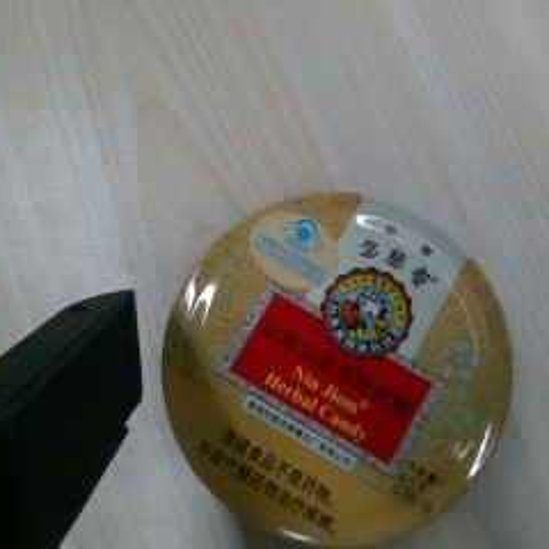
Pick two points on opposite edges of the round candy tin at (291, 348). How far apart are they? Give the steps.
Physical size: about 6.9 cm
Opposite edges: (180, 293), (489, 447)
Apparent size = sqrt((489 - 180)^2 + (447 - 293)^2) = 345 px
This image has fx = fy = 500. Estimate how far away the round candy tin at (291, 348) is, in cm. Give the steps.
Distance = focal length * physical size / apparent size = 500 * 6.9 / 345 = 10.0 cm
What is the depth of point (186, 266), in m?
0.123
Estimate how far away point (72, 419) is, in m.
0.068
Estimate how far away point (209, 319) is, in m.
0.100
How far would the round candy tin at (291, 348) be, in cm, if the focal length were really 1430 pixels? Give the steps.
Distance = focal length * physical size / apparent size = 1430 * 6.9 / 345 = 28.6 cm
